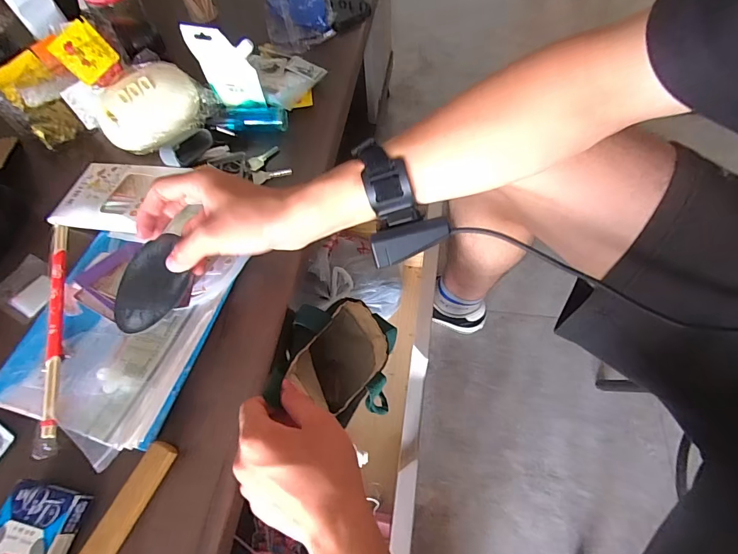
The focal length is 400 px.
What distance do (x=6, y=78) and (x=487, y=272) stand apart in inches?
25.98

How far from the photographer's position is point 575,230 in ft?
1.204

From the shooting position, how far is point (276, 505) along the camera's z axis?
0.290m

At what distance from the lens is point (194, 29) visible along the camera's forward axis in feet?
1.544

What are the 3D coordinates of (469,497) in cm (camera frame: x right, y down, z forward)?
(17.6, 38.6, 69.4)

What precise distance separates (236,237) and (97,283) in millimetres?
204

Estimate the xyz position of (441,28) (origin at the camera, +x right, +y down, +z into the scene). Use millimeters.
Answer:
(249, -857, 1365)

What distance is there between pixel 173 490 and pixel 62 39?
0.539 m

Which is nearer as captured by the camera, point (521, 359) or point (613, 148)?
point (613, 148)

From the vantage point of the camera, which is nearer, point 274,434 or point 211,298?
point 274,434

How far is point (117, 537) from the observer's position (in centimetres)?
31.8

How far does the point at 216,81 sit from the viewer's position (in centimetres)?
51.8

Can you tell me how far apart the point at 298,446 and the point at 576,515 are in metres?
0.626

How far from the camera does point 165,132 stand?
20.14 inches

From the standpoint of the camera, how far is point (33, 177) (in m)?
0.539

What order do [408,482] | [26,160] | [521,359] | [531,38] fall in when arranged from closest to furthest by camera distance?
[408,482]
[26,160]
[521,359]
[531,38]

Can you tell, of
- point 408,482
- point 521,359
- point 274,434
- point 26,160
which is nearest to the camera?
point 274,434

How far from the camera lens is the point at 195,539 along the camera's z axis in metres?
0.329

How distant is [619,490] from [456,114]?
0.741m

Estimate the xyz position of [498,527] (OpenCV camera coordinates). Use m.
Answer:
(0.220, 0.427, 0.673)

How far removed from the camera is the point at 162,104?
512 mm

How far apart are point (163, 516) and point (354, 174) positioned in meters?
0.325
